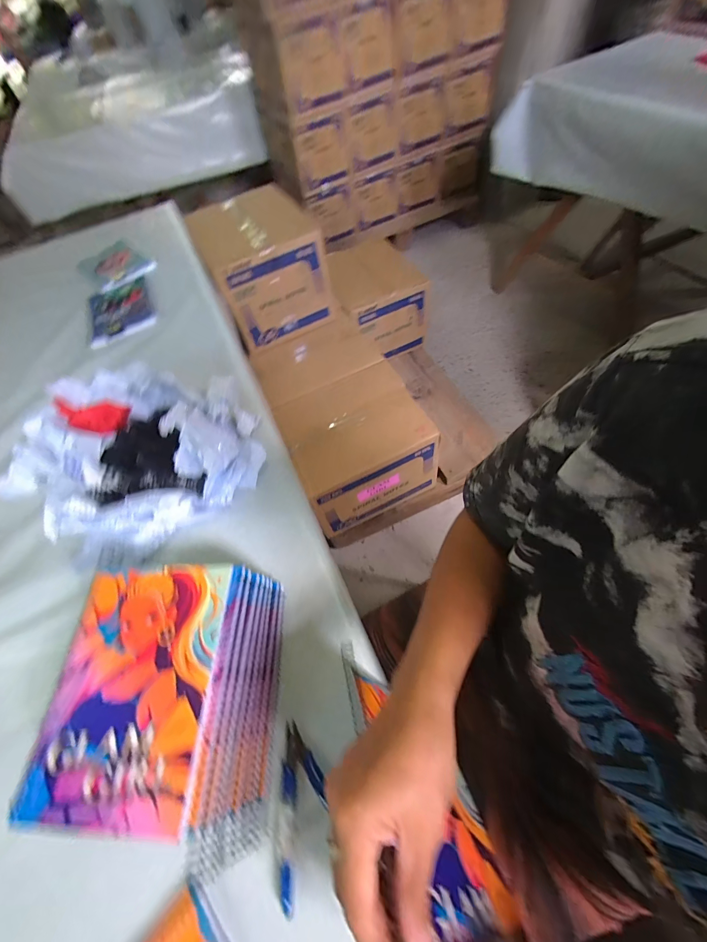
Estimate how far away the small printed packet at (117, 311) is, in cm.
80.8
